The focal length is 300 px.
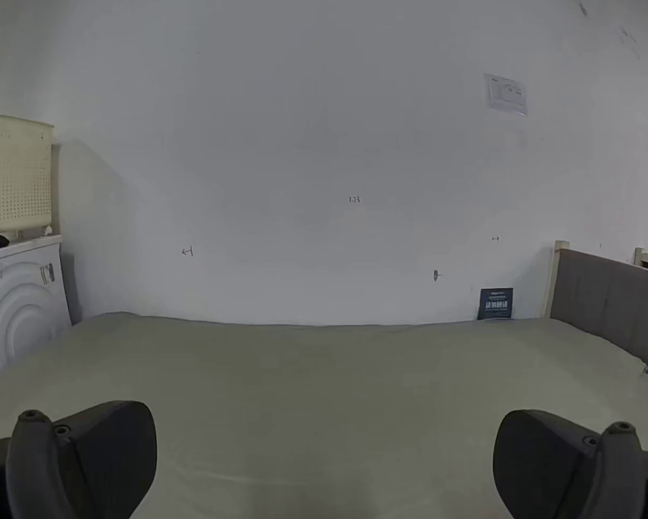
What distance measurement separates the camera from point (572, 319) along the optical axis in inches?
37.39

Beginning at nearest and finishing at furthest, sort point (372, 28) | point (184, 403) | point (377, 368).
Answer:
point (184, 403) < point (377, 368) < point (372, 28)

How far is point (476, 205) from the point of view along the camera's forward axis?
1125 mm

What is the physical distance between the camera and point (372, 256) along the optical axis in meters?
1.14

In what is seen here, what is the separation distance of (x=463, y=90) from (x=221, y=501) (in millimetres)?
1465

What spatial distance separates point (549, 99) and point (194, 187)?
163.4 cm

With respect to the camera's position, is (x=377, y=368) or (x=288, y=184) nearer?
(x=377, y=368)

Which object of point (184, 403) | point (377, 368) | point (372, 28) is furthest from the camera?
point (372, 28)

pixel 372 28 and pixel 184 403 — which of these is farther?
pixel 372 28

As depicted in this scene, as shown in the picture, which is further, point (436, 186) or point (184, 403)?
point (436, 186)

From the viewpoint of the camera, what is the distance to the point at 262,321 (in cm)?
116.7

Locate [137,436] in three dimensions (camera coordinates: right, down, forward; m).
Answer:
(-0.060, 0.056, 0.074)

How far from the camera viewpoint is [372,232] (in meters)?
1.13

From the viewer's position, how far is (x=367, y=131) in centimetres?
106.2

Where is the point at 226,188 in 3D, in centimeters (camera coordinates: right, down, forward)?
(-36.6, -26.5, 108.1)

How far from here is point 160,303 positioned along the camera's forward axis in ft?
3.76

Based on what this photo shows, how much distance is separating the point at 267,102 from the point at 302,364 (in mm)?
921

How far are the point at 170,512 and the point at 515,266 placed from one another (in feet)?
4.67

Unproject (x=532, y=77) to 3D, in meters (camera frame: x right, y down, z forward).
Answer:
(0.964, -0.858, 1.024)

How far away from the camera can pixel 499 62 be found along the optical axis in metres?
1.01

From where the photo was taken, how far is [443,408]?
596 mm

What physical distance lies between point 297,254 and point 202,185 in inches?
17.69

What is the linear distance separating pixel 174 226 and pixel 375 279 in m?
0.81
